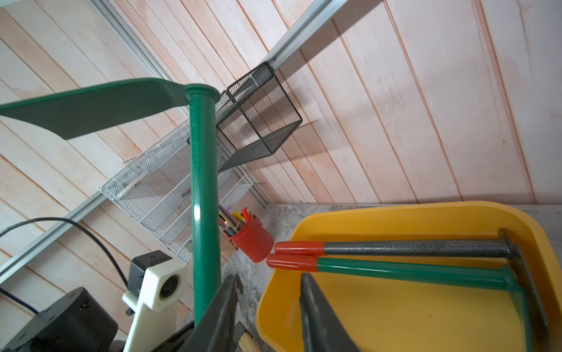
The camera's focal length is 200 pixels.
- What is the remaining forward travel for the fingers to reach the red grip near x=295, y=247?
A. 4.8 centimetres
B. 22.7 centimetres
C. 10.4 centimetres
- B
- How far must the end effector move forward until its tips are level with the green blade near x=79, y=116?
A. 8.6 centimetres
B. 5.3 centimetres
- A
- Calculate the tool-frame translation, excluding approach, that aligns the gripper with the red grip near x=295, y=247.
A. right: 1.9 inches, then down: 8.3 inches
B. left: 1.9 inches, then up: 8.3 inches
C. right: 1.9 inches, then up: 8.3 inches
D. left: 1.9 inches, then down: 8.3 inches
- A
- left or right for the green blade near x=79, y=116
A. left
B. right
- A
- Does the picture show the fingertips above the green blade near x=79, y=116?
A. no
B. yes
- A
